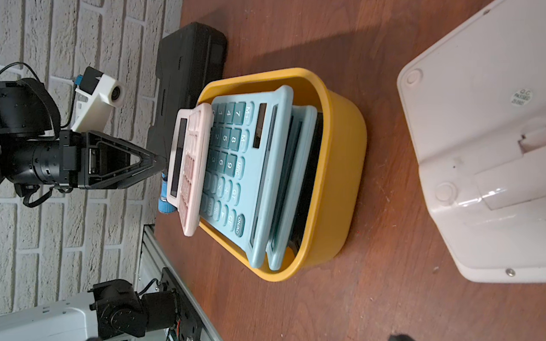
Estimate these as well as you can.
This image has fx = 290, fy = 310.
Measured from the camera, the white calculator at x=541, y=138 is 158 mm away.
From the lens, the point at x=476, y=329 is about 182 mm away.
The point at x=307, y=187 is at a depth of 214 mm.
In terms of distance to the camera, between the point at x=87, y=324 and the point at x=492, y=114 the larger belongs to the point at x=87, y=324.
Comparing the point at x=202, y=175 with the point at x=14, y=98, the nearer to the camera is the point at x=202, y=175.
The estimated depth of the point at x=270, y=169 from the camera is 195 mm.
Taking depth into account, the white calculator at x=541, y=138 and the point at x=492, y=114 are 27 mm apart.
